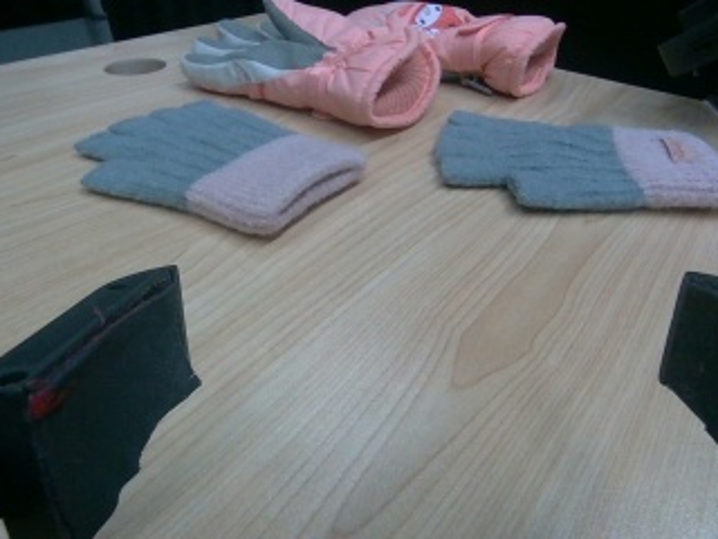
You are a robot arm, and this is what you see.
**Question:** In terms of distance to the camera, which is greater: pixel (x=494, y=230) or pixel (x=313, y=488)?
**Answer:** pixel (x=494, y=230)

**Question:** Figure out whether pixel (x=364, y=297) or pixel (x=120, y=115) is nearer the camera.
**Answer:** pixel (x=364, y=297)

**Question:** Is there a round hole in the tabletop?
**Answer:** Yes, near the back left.

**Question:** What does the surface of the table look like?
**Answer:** It is pale tan with a streaky wood-grain pattern.

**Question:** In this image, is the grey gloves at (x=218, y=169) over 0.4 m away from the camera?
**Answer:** no

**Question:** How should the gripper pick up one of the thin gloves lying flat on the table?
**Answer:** Pinch the soft cuff gently and lift.

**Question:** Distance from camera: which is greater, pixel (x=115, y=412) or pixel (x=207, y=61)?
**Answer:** pixel (x=207, y=61)

